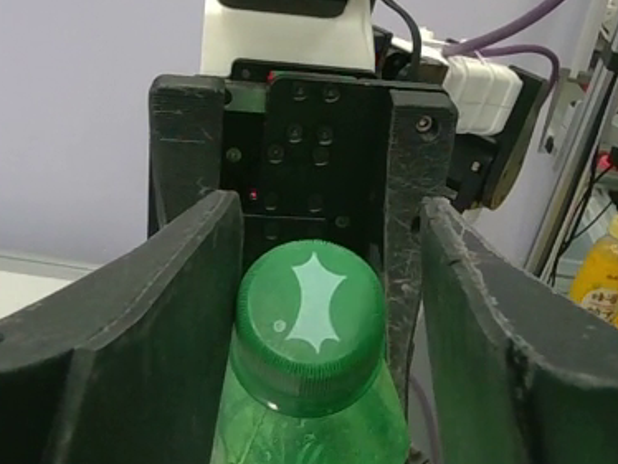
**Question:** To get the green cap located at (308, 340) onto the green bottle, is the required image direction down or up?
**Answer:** down

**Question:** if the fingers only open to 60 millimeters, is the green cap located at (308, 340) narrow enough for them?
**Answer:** yes

